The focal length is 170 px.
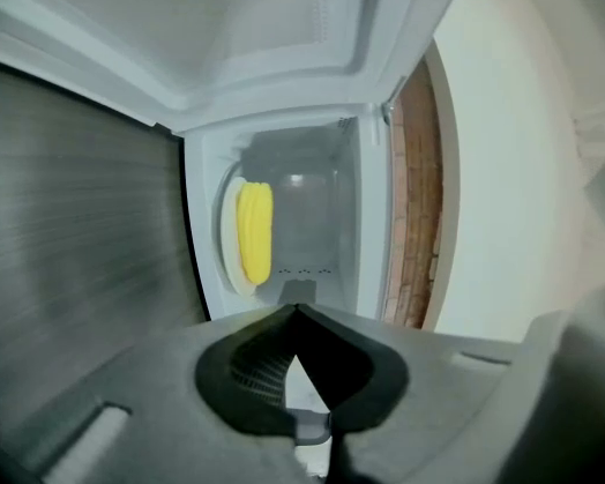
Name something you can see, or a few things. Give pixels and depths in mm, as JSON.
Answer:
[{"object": "corn", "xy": [254, 233], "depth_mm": 232}, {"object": "microwave", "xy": [315, 208], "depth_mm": 433}, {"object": "pale turntable plate", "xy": [230, 273], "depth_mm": 212}]

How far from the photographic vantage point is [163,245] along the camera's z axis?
15.9 centimetres

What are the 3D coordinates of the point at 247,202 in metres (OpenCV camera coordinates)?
(-0.073, -0.051, 0.220)

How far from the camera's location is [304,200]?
0.429m

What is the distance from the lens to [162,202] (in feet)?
0.507

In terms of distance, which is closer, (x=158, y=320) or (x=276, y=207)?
(x=158, y=320)

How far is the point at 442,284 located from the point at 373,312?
0.638 m

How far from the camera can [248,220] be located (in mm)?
223

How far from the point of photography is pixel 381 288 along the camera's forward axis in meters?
0.191

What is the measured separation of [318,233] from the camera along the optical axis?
45.2 cm

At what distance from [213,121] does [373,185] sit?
178 millimetres

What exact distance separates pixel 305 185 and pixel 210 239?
11.36 inches

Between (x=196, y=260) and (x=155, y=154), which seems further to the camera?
(x=196, y=260)

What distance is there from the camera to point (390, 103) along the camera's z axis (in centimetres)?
12.3

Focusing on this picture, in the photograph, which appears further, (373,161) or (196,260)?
(196,260)

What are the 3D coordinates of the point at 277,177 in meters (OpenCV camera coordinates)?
(-0.063, -0.163, 0.415)

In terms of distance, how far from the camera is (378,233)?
0.175m
